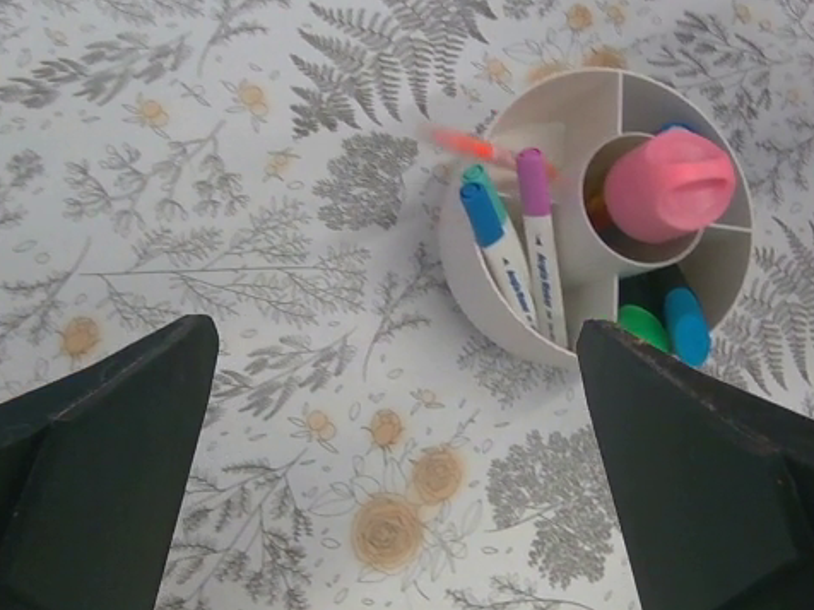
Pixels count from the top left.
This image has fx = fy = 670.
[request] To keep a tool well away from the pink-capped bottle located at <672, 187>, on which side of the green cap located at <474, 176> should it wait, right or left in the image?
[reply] left
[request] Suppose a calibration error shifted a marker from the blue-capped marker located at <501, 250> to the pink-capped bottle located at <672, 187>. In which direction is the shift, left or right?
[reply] right
